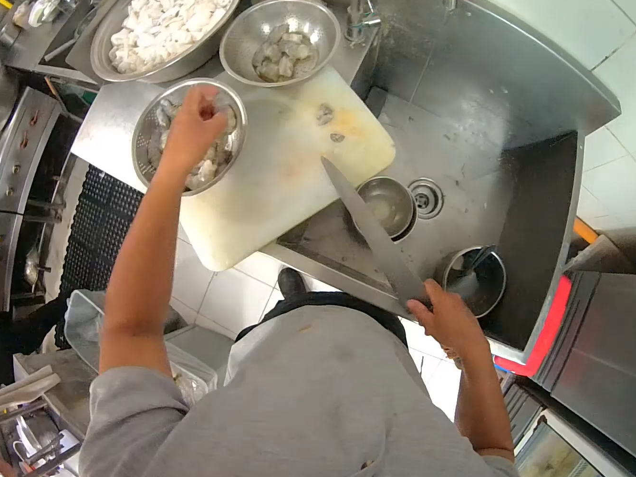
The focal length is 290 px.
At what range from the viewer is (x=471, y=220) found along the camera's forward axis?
30.63 inches

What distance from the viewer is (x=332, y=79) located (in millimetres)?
480

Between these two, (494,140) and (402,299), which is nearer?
(402,299)

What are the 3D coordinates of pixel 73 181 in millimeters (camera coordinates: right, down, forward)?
(-1572, -359, 1380)

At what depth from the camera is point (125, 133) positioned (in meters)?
0.536

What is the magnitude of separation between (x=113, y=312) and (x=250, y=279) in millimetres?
1120

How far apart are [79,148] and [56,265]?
1.566 metres

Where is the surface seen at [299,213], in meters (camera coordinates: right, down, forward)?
(-0.030, -0.041, 0.476)

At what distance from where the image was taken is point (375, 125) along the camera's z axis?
475mm

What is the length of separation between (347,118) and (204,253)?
0.343m

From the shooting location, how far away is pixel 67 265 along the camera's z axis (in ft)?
4.629

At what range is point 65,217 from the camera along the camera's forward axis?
4.625 feet

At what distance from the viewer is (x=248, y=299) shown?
1330mm

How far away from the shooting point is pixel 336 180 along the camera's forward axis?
46.2 cm

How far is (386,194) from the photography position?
0.755 meters

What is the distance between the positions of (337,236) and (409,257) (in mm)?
211

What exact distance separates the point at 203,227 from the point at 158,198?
0.198 metres

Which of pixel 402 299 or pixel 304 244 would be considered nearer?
pixel 402 299

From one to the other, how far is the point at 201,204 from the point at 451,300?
0.435 meters

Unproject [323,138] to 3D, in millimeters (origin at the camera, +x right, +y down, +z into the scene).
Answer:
(11, -167, 472)
